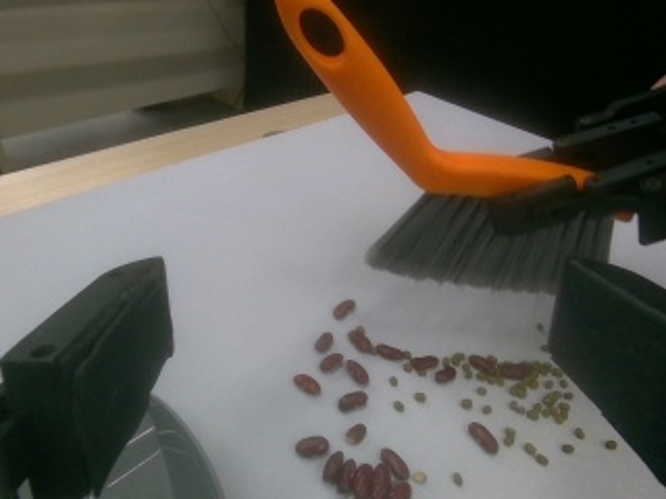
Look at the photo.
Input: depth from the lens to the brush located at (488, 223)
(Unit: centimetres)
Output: 24.7 centimetres
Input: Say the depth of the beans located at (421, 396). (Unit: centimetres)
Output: 24.1 centimetres
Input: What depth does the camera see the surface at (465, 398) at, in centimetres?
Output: 24.3 centimetres
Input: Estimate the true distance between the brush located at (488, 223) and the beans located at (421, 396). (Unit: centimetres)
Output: 9.9 centimetres
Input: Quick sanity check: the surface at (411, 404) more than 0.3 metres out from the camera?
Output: Nope
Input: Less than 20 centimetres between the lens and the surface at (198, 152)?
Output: Nope
